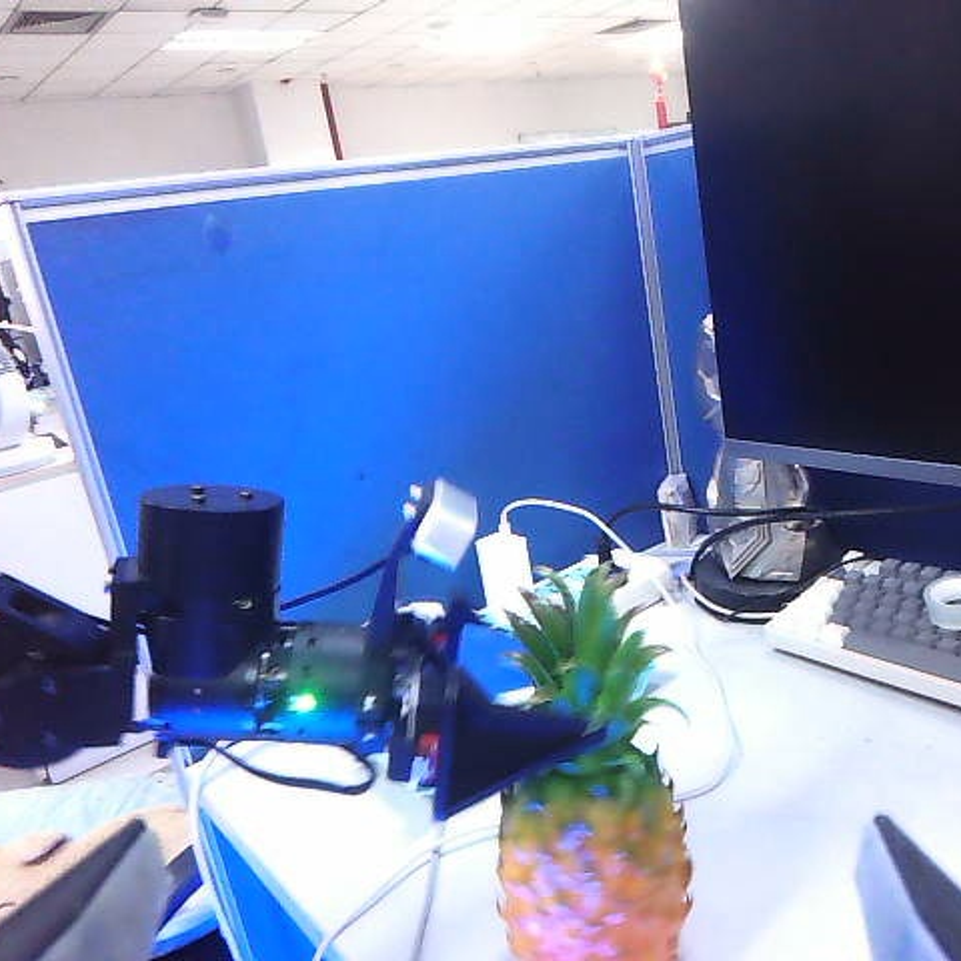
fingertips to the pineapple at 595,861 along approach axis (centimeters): 22.0
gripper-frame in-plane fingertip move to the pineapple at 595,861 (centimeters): right 0.4; down 31.2
